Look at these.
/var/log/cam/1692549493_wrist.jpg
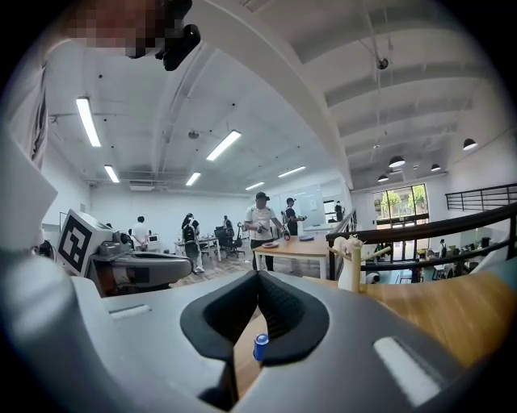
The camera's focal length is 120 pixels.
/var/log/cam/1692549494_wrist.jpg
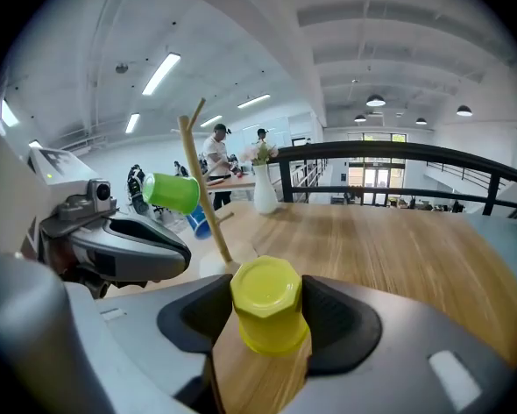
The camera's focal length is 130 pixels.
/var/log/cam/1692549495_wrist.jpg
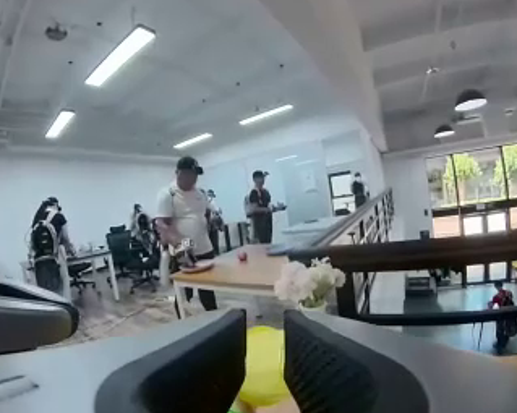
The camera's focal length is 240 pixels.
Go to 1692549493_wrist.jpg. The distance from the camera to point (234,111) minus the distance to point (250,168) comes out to -3.4m.
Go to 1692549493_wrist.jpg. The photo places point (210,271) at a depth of 2.8m.
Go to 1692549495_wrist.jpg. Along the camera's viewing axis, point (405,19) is 2.9m out.
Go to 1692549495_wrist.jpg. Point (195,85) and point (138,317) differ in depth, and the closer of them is point (138,317).
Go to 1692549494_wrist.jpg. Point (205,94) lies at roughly 3.7m from the camera.
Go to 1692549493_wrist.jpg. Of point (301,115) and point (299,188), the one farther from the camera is point (299,188).
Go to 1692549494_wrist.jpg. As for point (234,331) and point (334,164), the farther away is point (334,164).
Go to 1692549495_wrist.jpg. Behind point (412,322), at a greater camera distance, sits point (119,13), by 1.6m.
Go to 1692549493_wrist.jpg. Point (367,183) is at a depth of 5.2m.
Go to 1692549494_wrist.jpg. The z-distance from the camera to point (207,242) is 0.4m.
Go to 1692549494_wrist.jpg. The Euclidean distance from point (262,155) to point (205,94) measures 5.3m.
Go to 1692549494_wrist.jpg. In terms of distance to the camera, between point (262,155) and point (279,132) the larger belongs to point (279,132).
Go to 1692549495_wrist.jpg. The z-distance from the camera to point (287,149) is 5.5m.
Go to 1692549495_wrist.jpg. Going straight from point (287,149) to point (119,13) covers 4.2m.
